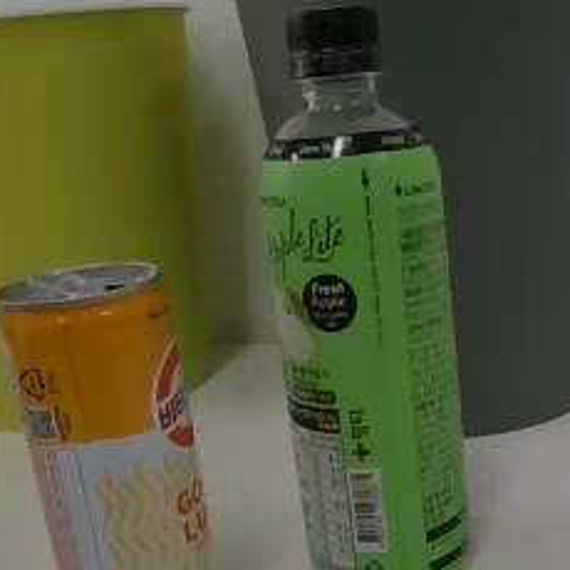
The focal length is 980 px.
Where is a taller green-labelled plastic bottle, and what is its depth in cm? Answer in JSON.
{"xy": [353, 226], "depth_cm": 31.2}
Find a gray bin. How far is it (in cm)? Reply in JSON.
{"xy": [514, 83], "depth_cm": 43.8}
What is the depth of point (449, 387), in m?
0.35
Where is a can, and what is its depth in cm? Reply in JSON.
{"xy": [102, 397], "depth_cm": 29.5}
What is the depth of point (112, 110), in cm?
52.5
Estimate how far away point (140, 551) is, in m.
0.31
